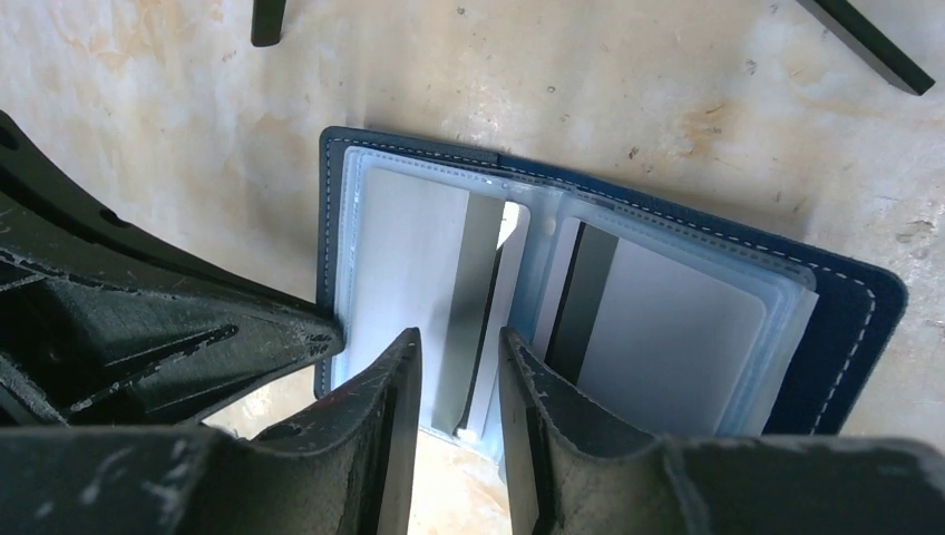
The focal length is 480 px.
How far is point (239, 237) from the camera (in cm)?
21.5
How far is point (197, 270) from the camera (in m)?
0.155
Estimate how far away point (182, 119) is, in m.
0.213
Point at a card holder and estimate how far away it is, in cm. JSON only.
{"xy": [438, 194], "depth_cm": 14.3}
